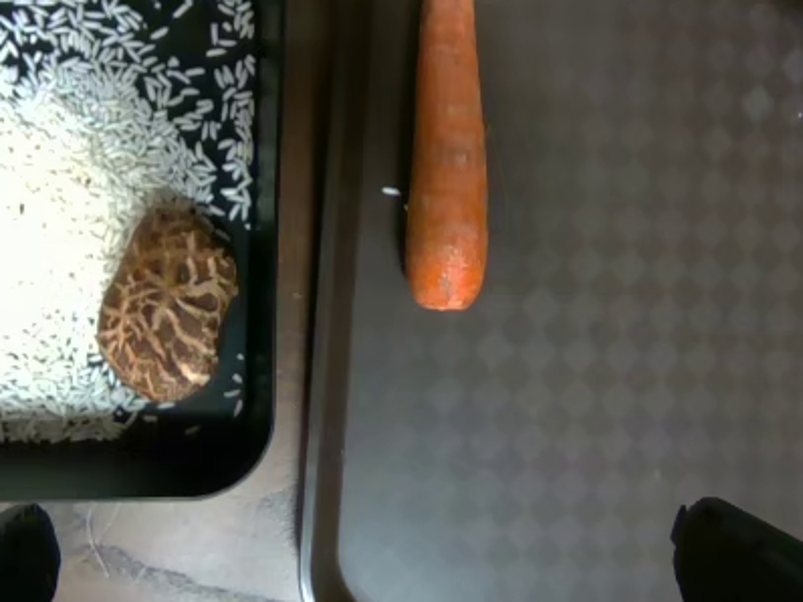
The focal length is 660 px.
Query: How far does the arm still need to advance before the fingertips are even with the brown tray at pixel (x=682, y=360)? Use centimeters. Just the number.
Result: 15.8
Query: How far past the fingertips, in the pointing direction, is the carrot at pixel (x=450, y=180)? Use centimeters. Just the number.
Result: 14.9
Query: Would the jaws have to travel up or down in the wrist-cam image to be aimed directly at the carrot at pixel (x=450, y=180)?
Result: up
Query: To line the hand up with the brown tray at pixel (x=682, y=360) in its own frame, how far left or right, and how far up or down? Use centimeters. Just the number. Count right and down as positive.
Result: [12.8, 6.6]
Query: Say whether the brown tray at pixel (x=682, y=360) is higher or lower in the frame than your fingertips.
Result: higher
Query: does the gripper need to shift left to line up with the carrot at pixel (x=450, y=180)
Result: no
